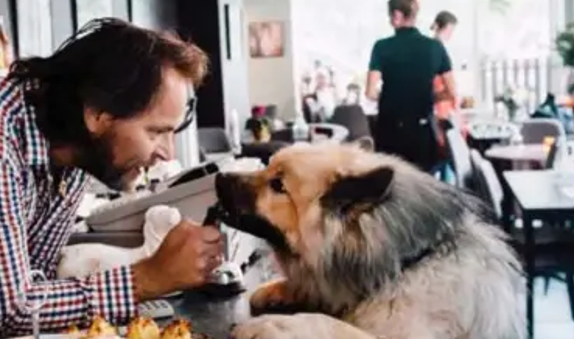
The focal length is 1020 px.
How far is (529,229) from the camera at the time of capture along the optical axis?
465 centimetres

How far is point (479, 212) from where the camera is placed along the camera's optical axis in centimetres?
183

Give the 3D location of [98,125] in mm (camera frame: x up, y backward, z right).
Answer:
(73, -1680, -310)

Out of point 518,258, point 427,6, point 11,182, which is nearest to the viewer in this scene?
point 11,182

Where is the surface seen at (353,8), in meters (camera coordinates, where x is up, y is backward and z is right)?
(2.59, -16.68, 1.07)

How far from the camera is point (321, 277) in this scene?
5.60 feet

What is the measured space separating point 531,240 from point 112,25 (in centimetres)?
334

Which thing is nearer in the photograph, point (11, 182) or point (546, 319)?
point (11, 182)

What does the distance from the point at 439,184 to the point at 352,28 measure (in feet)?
49.8

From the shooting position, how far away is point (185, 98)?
175cm

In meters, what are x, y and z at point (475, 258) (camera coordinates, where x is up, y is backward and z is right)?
(-0.14, -1.67, 0.30)

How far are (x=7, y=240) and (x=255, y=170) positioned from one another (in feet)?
1.76

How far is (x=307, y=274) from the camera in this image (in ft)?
5.68

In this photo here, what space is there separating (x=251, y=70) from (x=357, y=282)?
14691 mm

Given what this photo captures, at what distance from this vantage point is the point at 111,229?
252cm

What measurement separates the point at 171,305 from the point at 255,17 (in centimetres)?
1451

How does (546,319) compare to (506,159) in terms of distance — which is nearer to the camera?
(546,319)

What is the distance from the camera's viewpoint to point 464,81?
16.3 meters

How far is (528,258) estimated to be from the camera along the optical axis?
15.3 feet

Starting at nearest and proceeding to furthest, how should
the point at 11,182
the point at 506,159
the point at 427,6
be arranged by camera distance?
the point at 11,182 < the point at 506,159 < the point at 427,6

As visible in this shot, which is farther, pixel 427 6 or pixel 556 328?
pixel 427 6

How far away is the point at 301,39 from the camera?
16680mm

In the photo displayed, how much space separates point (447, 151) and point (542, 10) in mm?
9322
